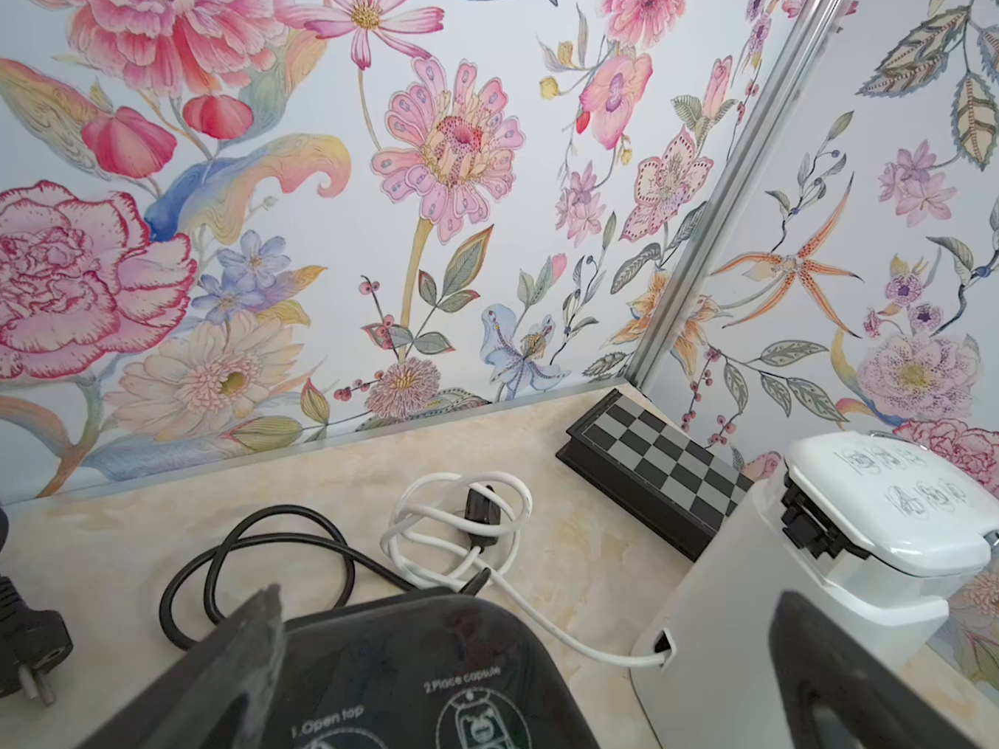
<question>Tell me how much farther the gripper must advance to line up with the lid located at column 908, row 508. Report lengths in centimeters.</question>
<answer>About 15.5 cm.</answer>
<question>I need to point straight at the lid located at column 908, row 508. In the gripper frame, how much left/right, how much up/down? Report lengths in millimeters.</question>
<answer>222 mm to the right and 125 mm down.</answer>
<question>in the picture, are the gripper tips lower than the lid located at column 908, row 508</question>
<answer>Yes.</answer>
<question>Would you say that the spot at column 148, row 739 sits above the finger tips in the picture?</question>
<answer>No.</answer>
